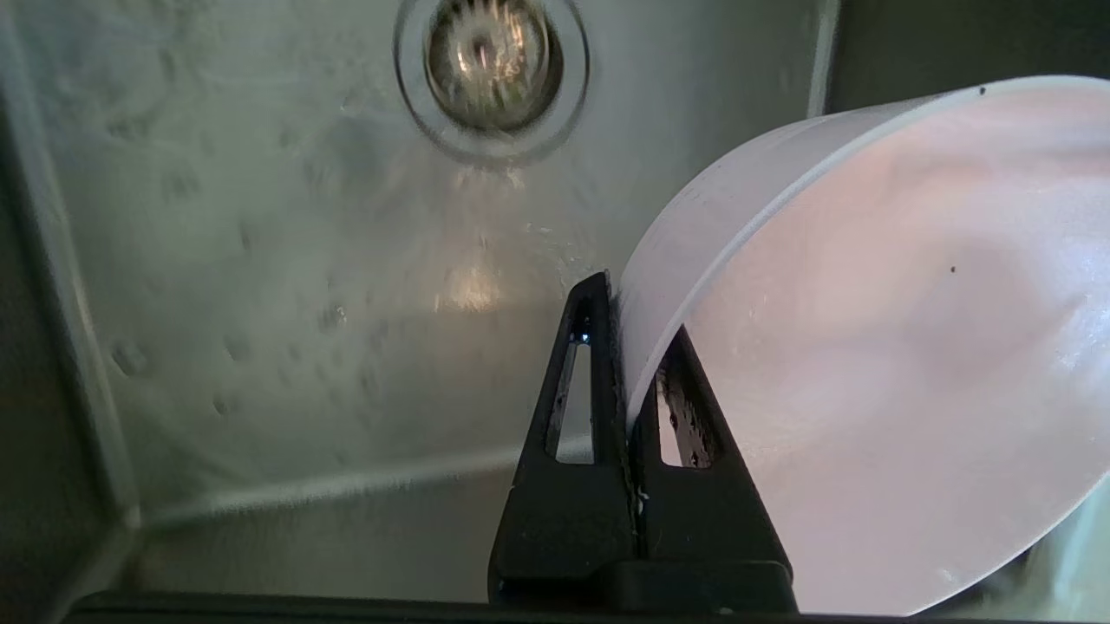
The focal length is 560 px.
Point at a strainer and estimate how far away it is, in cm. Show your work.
Location: (492, 65)
Edges: (426, 67), (561, 67)
Span in pixels = 561 - 426 = 135 px
Real span ≈ 8.1 cm
Depth = focal length * real span / span in pixels = 560 * 8.1 / 135 = 33.6 cm
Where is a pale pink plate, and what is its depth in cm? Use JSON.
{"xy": [866, 390], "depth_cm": 19.5}
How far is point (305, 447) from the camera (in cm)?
35.8
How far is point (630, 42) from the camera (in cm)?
35.2
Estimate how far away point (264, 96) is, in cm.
29.9
